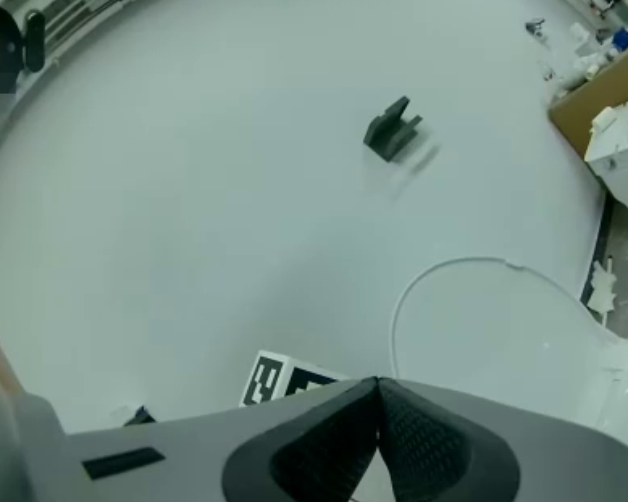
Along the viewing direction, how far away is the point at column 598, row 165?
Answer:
45.0 centimeters
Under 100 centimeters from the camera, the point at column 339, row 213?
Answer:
Yes
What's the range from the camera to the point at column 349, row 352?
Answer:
58.0 centimeters
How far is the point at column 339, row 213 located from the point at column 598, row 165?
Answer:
91.7 centimeters
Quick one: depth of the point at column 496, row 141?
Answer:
69.5 centimeters
